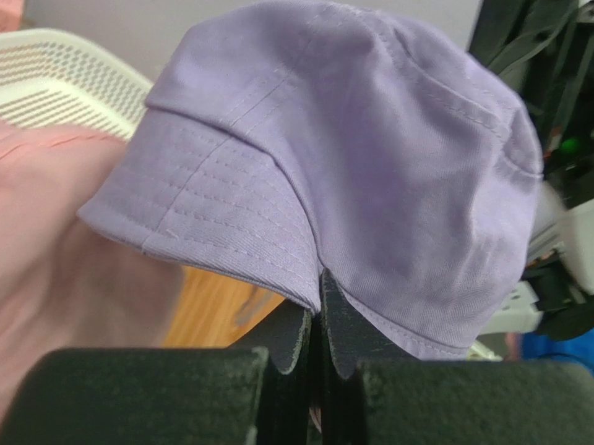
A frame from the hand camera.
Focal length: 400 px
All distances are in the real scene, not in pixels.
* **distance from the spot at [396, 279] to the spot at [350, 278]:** 0.7in.
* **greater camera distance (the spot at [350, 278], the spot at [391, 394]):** The spot at [350, 278].
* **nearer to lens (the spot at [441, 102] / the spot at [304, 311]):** The spot at [304, 311].
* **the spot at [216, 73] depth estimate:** 5.8in.
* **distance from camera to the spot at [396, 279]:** 5.6in.
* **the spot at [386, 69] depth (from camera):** 5.4in.
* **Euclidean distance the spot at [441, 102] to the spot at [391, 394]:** 5.0in.
